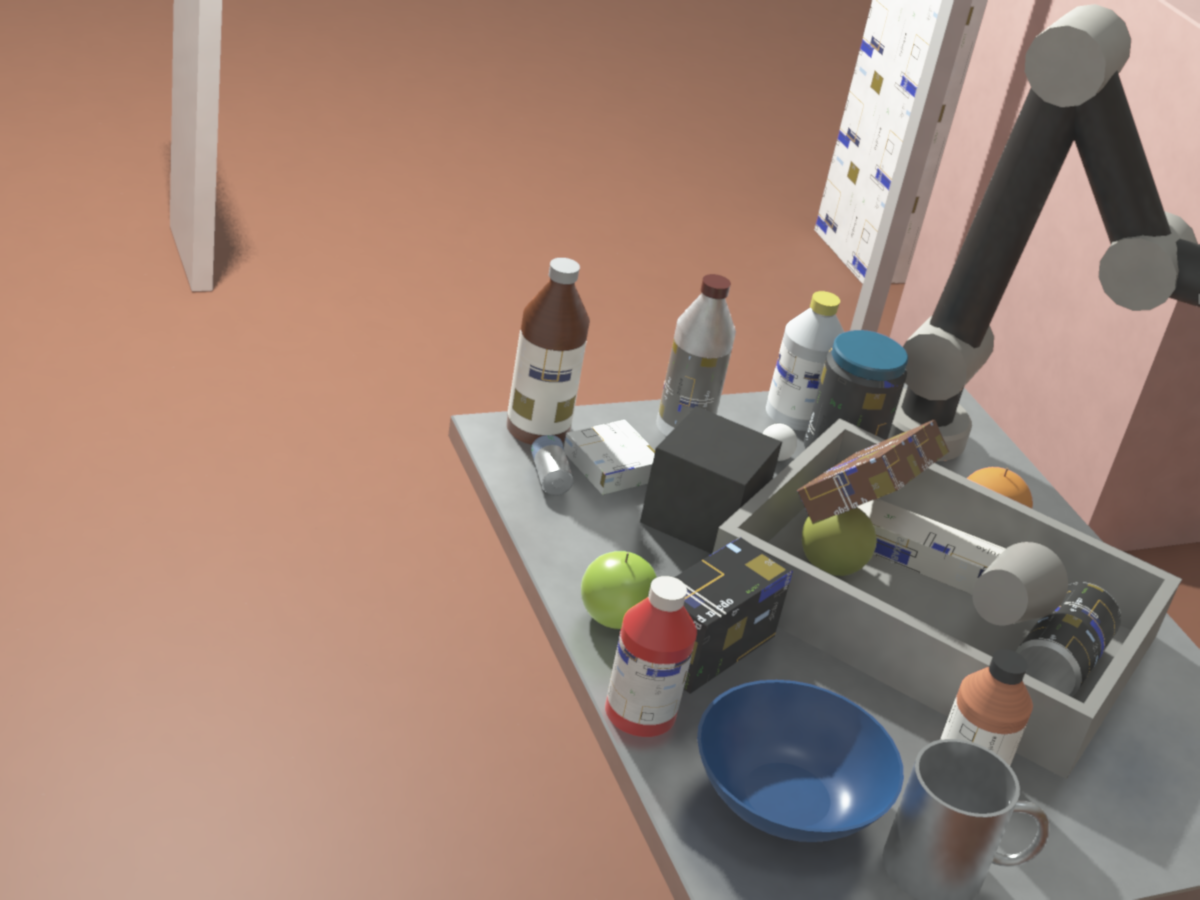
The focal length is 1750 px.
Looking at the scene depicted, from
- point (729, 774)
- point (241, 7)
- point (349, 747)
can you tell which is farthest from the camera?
point (241, 7)

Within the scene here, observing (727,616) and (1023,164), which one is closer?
(727,616)

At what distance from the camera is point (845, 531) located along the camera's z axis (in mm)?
1704

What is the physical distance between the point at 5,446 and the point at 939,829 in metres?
1.937

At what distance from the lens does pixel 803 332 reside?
1.909 metres

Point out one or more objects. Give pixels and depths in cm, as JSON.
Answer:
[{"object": "cup", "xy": [1021, 585], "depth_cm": 157.7}]

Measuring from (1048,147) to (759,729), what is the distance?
25.92 inches

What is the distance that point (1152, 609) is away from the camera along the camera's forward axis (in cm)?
166.5

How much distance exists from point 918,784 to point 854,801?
11.1cm

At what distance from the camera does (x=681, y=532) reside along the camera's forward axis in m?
1.757

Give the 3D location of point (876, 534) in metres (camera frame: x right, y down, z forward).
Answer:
(0.280, 0.085, 1.774)

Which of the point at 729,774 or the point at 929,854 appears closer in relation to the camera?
the point at 929,854

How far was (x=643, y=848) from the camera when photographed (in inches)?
92.46

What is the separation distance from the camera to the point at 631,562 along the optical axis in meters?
1.612

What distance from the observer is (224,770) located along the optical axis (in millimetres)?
2346

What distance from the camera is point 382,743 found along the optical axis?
2432 mm

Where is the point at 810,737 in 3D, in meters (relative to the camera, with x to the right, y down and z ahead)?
(0.184, 0.251, 1.530)

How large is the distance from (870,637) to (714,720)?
20.5 centimetres
